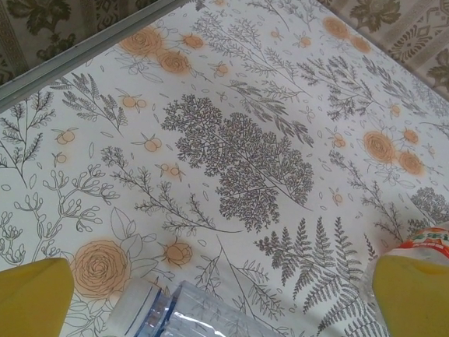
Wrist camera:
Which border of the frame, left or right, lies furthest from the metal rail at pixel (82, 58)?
right

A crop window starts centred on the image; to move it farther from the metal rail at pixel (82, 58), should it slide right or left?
right

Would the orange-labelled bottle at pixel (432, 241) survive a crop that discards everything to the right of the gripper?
no

